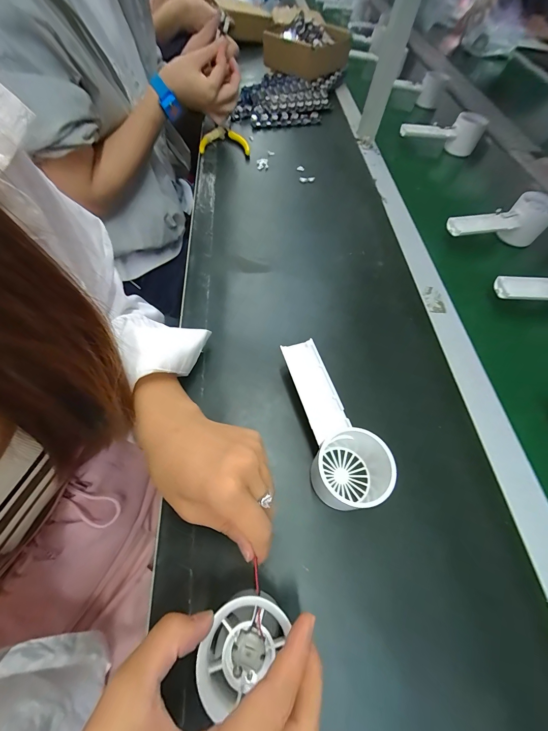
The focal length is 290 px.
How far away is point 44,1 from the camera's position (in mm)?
345

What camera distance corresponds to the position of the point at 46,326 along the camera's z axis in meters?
0.15

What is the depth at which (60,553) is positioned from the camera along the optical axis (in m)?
0.28

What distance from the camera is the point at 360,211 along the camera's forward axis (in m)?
0.46

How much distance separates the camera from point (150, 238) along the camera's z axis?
0.61m

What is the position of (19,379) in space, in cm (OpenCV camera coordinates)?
(-12.9, 0.7, 14.9)

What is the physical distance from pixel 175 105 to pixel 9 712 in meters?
0.70

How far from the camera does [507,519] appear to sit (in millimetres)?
254

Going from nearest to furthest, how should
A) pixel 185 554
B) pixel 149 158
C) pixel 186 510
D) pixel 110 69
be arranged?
pixel 186 510
pixel 185 554
pixel 110 69
pixel 149 158

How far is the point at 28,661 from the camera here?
0.729 feet

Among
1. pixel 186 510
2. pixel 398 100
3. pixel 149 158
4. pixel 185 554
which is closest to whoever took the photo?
pixel 186 510

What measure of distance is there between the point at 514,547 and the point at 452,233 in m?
0.38

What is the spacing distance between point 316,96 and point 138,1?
345 millimetres

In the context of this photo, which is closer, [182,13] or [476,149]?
[476,149]

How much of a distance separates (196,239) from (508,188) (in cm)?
66.9

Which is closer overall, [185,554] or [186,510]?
[186,510]

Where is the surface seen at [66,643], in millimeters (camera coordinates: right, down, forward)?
(-178, 239, 253)

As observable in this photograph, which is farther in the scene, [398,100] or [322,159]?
[398,100]

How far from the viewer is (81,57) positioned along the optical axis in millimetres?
390

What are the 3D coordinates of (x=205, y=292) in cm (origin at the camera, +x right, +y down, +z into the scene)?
(-8.6, -9.2, 36.8)

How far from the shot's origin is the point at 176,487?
0.19 metres

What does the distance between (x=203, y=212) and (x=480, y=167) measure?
59.4cm

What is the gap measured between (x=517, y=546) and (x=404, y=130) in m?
0.66
